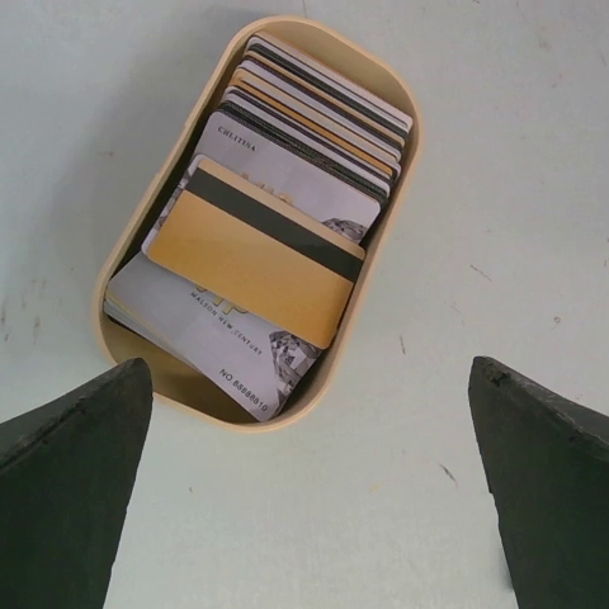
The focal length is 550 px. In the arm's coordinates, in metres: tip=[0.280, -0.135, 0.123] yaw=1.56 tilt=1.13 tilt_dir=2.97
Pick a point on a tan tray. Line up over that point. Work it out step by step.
Tan tray: at (187, 387)
Spot straight below the gripper: (248, 391)
Error right in the picture ~ -0.024 m
Error up in the picture ~ 0.002 m
Picture right, in the arm's axes = (cos(yaw), sin(yaw)) = (cos(1.56), sin(1.56)) = (0.011, 1.000)
Picture up, in the arm's axes = (-sin(yaw), cos(yaw)) = (-1.000, 0.011)
Move = error right * picture right + error up * picture up = -0.024 * (0.011, 1.000) + 0.002 * (-1.000, 0.011) = (-0.002, -0.024) m
New position = tip + move = (0.280, -0.135) + (-0.002, -0.024) = (0.278, -0.159) m
Length of the move = sqrt((-0.002)**2 + (-0.024)**2) = 0.024 m
Already lined up (within 0.02 m)? 0.024 >= 0.02, so no
